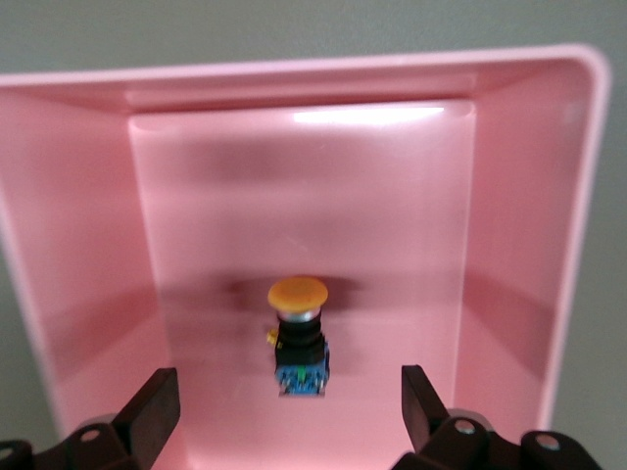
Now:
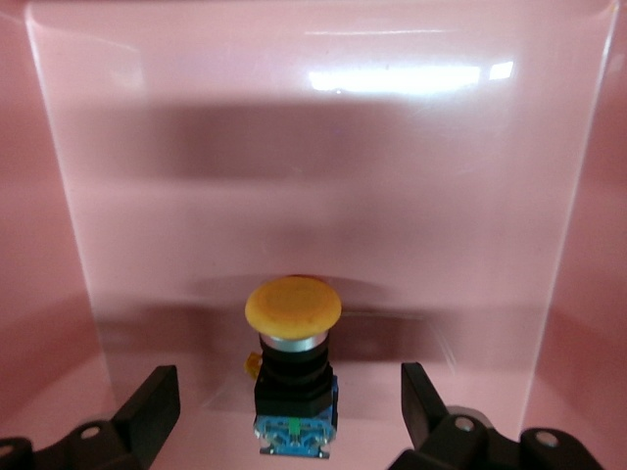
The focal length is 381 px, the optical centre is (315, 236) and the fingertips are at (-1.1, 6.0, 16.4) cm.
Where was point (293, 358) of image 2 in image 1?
[299, 327]
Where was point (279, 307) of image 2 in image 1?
[289, 293]
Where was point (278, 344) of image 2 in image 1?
[289, 317]
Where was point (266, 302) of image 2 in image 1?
[281, 290]
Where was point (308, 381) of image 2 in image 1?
[309, 342]
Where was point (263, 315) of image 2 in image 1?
[279, 298]
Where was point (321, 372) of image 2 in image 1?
[317, 336]
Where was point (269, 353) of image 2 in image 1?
[283, 325]
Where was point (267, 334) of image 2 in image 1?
[282, 311]
